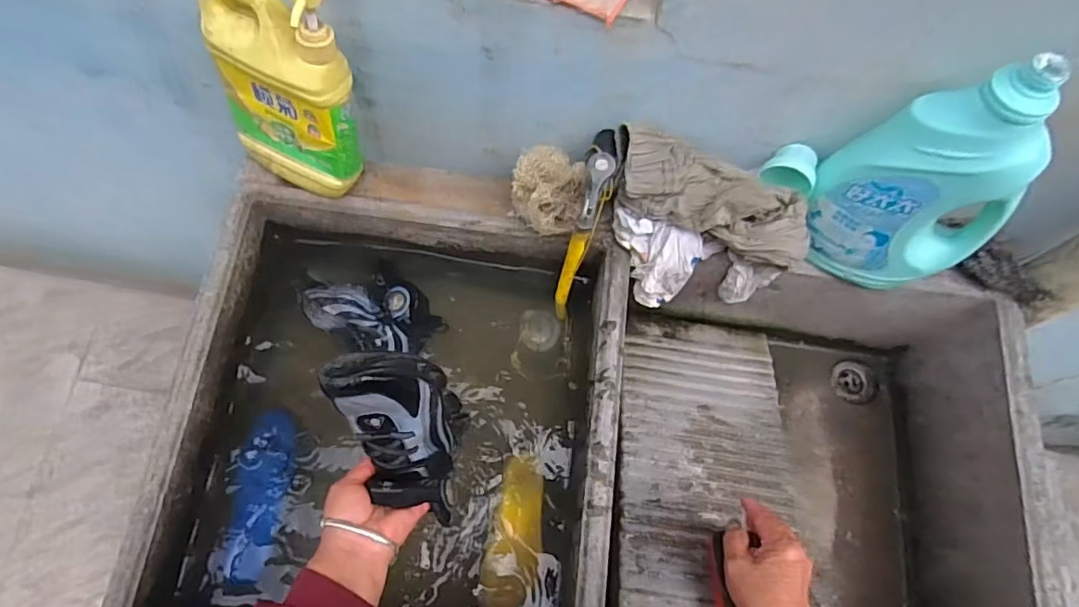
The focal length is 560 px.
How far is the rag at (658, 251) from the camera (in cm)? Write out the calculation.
Edges: (651, 219), (651, 308)
Physical size ≈ 11.1 cm
Apparent size = 308 - 219 = 89 px
Depth = focal length × physical size / apparent size = 560 × 11.1 / 89 = 69.8 cm
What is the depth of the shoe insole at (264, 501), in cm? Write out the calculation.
Edges: (279, 409), (233, 592)
Physical size ≈ 23.1 cm
Apparent size = √((279 - 233)² + (592 - 409)²) = 189 px
Depth = focal length × physical size / apparent size = 560 × 23.1 / 189 = 68.4 cm
